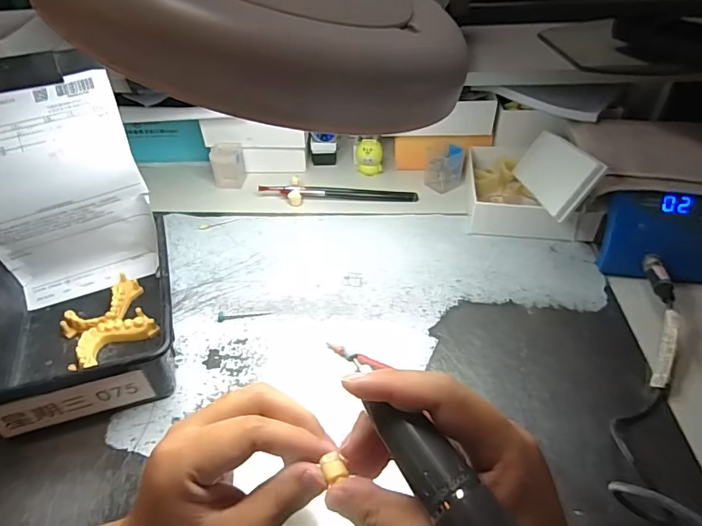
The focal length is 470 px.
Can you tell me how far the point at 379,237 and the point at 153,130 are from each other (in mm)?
362

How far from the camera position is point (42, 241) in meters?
0.42

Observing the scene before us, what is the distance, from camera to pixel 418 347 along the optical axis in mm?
406

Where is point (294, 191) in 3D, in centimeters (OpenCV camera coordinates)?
(-6.9, -8.6, 56.3)

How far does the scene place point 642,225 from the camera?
0.44 metres

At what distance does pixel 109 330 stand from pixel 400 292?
0.27 metres

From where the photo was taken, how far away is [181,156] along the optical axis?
654mm

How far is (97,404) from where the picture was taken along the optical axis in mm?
347

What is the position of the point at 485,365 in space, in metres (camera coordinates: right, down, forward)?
(0.110, 0.084, 0.392)

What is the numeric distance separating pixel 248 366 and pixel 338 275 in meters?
0.13

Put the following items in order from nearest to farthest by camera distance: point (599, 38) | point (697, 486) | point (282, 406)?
point (282, 406)
point (697, 486)
point (599, 38)

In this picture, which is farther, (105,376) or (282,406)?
(105,376)

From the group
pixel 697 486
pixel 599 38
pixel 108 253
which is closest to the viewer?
pixel 697 486

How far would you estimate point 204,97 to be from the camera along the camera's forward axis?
0.18m

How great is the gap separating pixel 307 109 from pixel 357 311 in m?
0.27

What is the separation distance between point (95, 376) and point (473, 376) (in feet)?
0.94

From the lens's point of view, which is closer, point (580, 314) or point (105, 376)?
point (105, 376)

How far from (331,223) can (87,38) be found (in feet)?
1.22

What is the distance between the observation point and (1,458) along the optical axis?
1.127 ft

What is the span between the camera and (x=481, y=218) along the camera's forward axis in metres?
0.50

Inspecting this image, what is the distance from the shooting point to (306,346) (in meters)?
0.41

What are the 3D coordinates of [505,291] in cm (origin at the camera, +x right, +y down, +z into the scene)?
(14.5, 2.7, 45.4)
